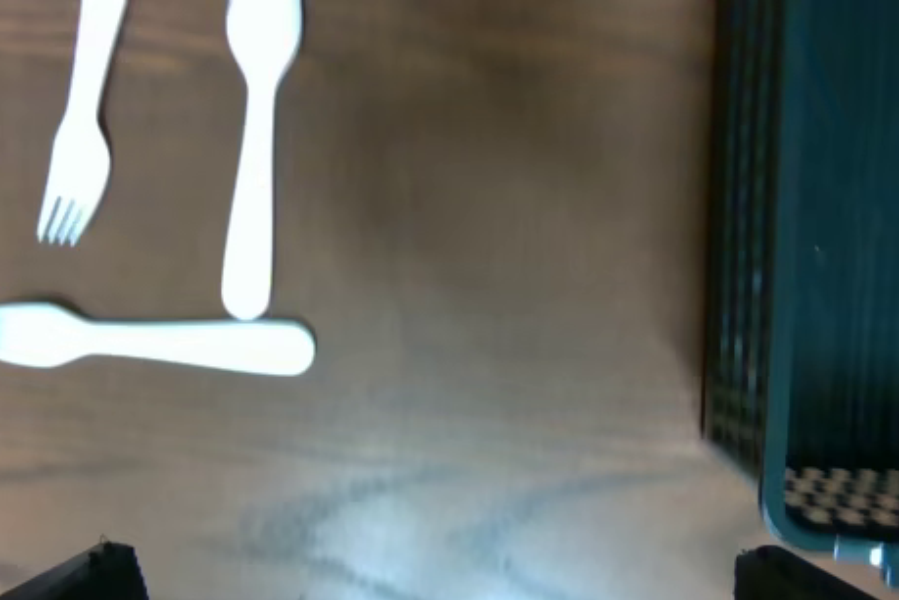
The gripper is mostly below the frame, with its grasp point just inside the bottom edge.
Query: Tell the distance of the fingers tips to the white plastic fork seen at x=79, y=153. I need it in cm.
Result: I estimate 28.1 cm.
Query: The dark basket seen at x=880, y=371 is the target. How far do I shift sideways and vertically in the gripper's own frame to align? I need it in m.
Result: Aligning the claw with the dark basket seen at x=880, y=371 in the tool frame takes 0.208 m right and 0.062 m down.
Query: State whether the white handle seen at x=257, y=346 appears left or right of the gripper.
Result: Left, I think.
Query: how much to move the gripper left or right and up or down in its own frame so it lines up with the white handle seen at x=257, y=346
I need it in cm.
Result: Move the gripper 7.8 cm left and 5.3 cm down.
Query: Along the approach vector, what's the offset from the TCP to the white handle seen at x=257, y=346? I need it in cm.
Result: 19.4 cm more.
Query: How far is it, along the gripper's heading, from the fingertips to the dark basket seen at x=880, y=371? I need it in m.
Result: The dark basket seen at x=880, y=371 is 0.186 m ahead.
